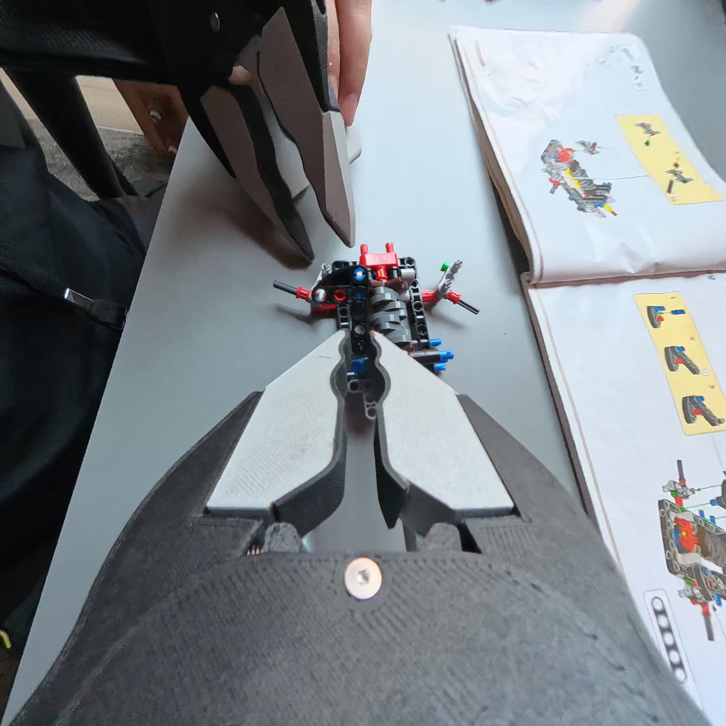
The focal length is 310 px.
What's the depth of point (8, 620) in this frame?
The depth is 23.0 centimeters.

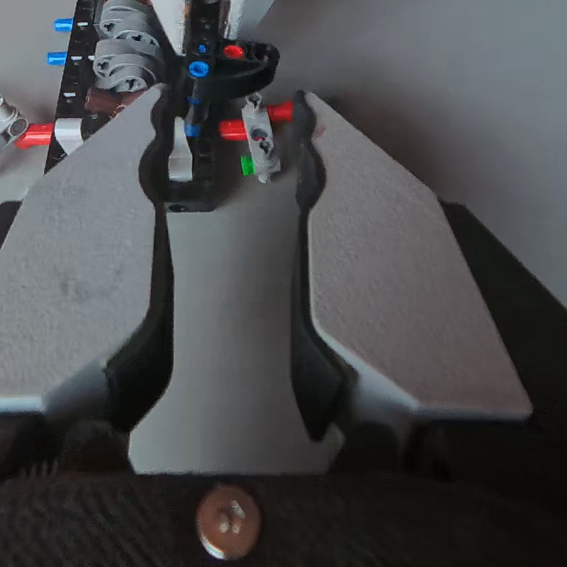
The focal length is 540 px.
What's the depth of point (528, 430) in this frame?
The depth is 7.0 centimeters.

